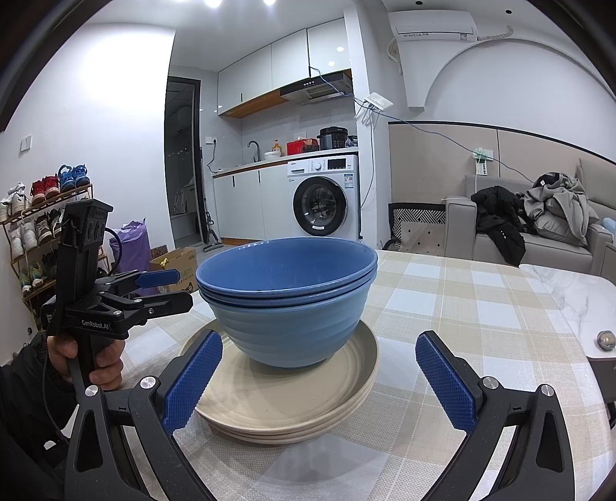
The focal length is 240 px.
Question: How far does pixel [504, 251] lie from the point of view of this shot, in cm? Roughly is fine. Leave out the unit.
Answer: 117

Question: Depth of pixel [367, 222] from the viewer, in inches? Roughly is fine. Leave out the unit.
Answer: 76

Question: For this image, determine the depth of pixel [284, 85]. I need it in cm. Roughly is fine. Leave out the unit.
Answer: 201

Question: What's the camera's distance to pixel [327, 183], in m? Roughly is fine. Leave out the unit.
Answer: 1.88

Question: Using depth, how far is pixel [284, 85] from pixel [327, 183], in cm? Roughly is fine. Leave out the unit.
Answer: 136

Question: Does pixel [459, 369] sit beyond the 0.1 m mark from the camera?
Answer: No.

